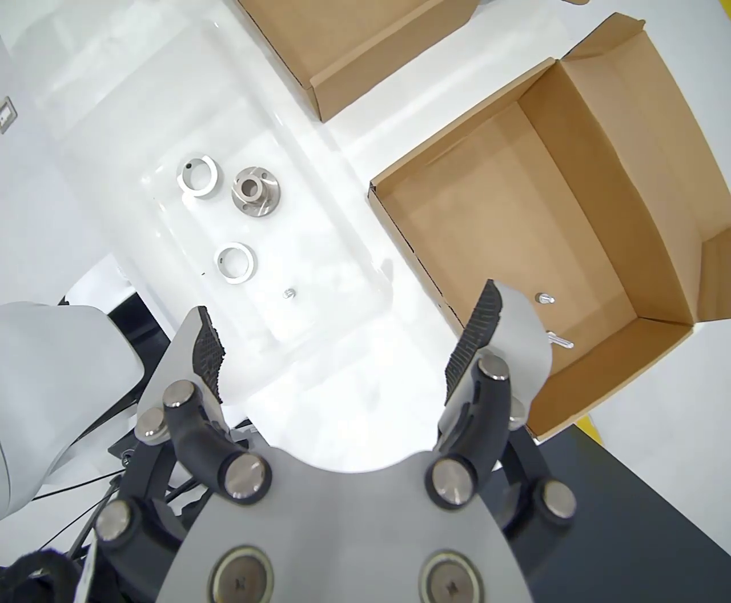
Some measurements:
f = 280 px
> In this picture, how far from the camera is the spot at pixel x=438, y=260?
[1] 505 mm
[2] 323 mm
2
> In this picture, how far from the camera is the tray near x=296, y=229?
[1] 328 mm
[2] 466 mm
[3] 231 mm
1
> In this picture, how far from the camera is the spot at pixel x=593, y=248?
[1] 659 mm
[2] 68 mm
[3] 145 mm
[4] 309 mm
4
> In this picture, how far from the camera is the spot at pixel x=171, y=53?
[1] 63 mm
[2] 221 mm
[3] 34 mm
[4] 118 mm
2
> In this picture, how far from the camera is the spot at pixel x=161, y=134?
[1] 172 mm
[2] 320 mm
2
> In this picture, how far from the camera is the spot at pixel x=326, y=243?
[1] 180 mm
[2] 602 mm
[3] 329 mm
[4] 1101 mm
3
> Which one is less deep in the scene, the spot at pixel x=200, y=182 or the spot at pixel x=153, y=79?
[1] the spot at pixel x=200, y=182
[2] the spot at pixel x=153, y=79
2
